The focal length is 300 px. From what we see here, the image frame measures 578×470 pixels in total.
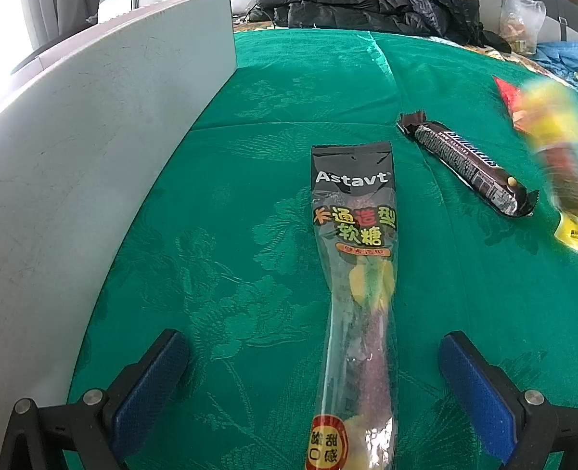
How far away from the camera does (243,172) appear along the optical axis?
0.583 feet

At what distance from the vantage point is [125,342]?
11.4 centimetres

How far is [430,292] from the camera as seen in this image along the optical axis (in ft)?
0.395

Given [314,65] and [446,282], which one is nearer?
[446,282]

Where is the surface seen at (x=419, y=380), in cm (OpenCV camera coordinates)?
(5.0, 5.6, 9.7)

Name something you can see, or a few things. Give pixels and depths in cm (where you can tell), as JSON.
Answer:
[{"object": "grey-white board", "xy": [68, 158], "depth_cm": 10.4}, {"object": "green cloth", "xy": [259, 158], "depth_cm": 18.6}, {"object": "dark chocolate bar", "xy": [466, 163], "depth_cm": 15.6}, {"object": "plastic bag", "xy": [521, 22]}, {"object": "long clear gummy candy packet", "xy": [356, 302]}]

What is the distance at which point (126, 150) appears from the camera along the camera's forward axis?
0.479 feet

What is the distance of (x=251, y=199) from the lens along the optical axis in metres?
0.162

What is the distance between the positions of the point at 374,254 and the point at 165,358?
0.286ft

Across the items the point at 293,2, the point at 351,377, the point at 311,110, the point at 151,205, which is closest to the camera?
the point at 351,377

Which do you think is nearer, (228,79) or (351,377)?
(351,377)

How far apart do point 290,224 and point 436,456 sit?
12.5 cm

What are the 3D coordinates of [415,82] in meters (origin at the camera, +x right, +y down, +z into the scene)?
(0.128, -0.161, 0.261)

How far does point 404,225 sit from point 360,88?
0.553 feet

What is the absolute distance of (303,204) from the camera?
0.157m

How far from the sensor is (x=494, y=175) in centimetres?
14.3

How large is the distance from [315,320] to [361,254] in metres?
0.033

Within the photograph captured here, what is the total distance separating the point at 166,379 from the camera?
0.087 meters
